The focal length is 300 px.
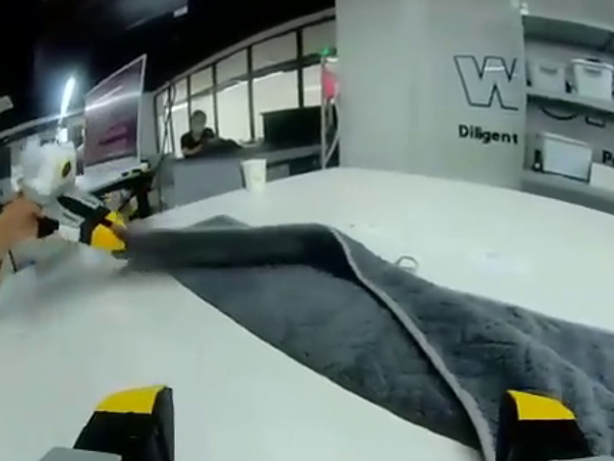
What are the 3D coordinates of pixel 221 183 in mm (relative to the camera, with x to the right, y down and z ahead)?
(-709, -390, 2420)

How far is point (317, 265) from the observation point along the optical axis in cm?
35.0

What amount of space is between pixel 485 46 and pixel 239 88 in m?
3.63

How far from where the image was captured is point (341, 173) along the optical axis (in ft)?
3.39

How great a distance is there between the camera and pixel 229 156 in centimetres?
236.9

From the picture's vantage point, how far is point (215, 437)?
0.492 ft

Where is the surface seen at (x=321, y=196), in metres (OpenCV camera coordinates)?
(0.034, -0.082, 0.732)

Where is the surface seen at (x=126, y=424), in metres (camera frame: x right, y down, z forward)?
(-0.057, 0.058, 0.067)

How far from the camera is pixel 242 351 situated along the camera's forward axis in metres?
0.23

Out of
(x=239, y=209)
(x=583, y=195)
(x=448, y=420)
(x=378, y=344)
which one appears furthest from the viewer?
(x=583, y=195)

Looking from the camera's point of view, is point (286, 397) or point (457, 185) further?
point (457, 185)

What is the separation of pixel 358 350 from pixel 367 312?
0.161ft

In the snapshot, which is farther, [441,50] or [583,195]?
[441,50]

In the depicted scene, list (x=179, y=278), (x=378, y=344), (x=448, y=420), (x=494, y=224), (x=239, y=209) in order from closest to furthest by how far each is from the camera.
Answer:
(x=448, y=420)
(x=378, y=344)
(x=179, y=278)
(x=494, y=224)
(x=239, y=209)

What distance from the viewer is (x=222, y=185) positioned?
242.1cm

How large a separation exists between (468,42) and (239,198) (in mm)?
2433

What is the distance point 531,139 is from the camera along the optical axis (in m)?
1.74

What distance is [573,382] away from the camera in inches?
4.76

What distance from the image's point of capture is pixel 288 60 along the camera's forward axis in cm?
367.7

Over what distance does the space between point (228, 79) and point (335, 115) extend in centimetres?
282.0

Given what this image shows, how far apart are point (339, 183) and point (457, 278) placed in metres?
0.59

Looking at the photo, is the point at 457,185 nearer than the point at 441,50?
Yes

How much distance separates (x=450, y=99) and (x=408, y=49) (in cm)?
59.2
